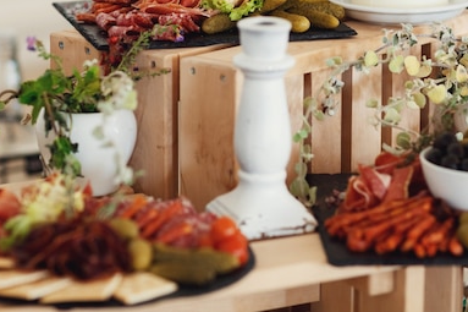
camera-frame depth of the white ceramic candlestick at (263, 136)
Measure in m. 1.788 m
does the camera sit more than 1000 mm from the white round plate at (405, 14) Yep
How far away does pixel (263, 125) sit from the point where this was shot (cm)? 178.6 cm
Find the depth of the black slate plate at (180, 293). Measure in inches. 64.7 in
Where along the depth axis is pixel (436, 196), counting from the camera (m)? 1.791 m
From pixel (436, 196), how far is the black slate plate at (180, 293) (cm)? 30.5 cm
